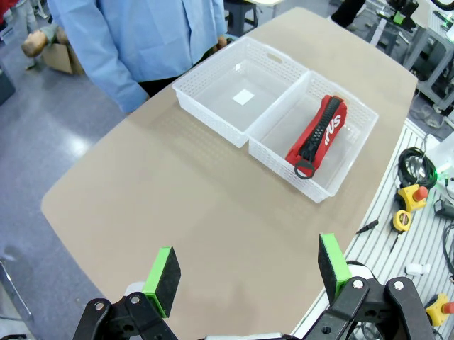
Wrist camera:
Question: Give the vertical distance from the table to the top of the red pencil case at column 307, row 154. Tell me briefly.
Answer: Its top is 10.3 centimetres up.

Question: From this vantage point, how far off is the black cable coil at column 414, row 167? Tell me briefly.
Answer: The black cable coil at column 414, row 167 sits about 73.5 centimetres away.

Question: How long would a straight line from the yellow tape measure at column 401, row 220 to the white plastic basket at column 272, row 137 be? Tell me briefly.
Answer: ~46.3 centimetres

